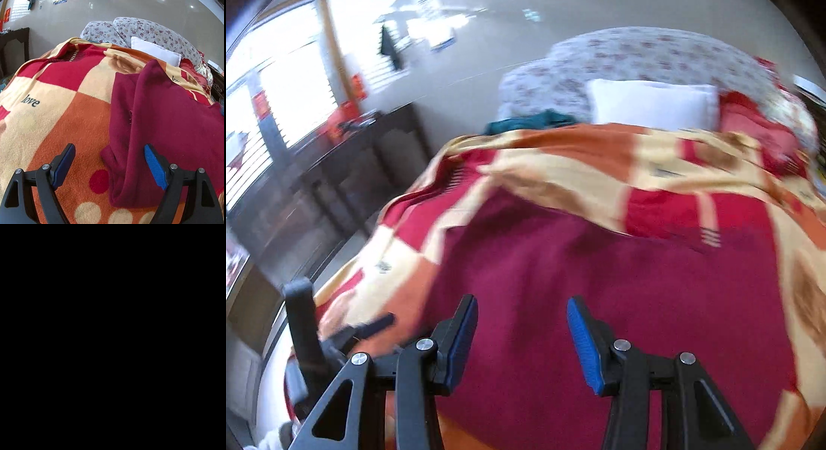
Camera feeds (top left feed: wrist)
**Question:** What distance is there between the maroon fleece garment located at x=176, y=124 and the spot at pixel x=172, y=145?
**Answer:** about 0.035 m

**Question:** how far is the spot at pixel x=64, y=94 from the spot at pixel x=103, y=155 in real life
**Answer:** about 0.124 m

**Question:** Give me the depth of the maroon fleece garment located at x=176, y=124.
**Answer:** about 0.141 m

